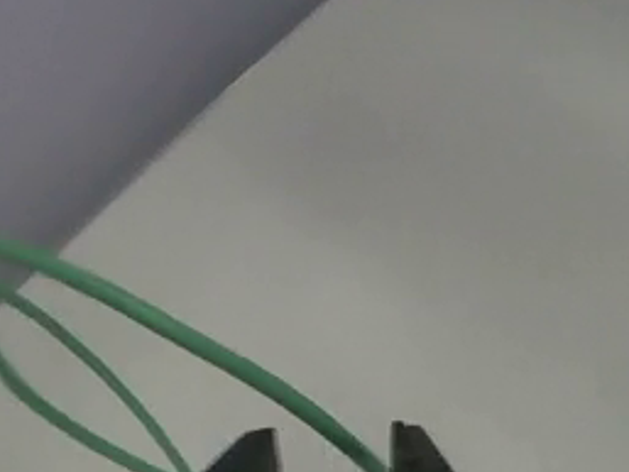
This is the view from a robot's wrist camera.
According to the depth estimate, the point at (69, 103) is 28 in from the camera.
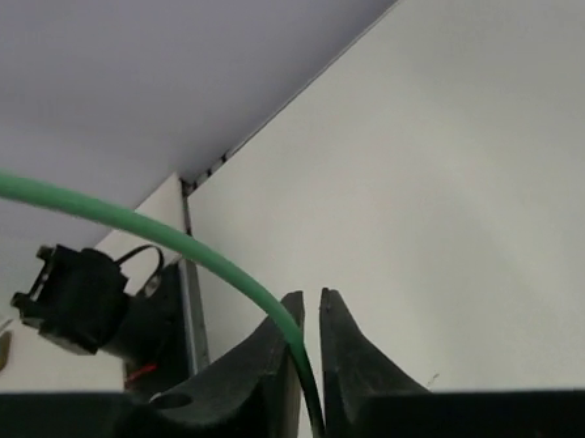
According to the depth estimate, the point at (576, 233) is 12 in from the camera.
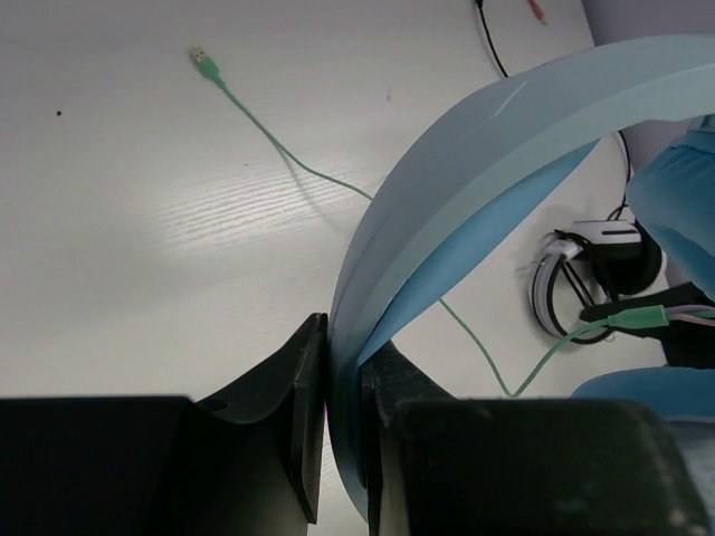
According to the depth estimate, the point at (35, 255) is 14 in from the camera.
